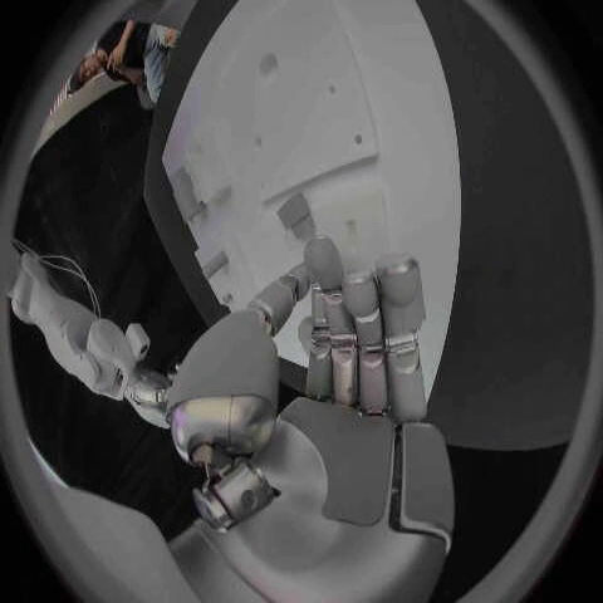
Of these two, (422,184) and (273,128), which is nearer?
(422,184)

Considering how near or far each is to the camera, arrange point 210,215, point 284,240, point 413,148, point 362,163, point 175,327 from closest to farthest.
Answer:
1. point 413,148
2. point 362,163
3. point 284,240
4. point 210,215
5. point 175,327

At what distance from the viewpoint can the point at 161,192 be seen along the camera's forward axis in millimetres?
280

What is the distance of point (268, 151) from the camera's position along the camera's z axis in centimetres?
11.8

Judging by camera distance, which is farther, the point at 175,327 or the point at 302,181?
the point at 175,327

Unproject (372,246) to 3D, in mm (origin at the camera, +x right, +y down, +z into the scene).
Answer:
(49, -32, 117)

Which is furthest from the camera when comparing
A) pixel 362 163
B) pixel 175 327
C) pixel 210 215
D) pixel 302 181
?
pixel 175 327

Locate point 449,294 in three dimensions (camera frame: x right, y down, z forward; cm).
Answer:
(11.2, -0.4, 10.4)

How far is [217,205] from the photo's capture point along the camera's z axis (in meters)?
0.19

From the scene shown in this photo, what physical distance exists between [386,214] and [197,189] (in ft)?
0.71

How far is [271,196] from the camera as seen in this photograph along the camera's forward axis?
139mm

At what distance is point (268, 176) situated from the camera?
0.431 ft

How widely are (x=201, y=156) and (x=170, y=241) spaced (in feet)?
1.25

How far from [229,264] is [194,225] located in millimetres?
113

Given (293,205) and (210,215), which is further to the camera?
(210,215)

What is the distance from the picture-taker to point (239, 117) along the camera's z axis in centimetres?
11.2

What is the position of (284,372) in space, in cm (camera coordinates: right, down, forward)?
(-5.1, 14.1, 40.6)

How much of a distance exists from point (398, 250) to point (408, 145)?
0.06 meters

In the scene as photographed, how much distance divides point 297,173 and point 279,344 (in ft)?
0.79

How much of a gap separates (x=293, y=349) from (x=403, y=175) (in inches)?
10.05

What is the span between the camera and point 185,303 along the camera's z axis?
100.9 centimetres

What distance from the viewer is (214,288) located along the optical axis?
0.998ft

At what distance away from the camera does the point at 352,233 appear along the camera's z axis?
0.12 m
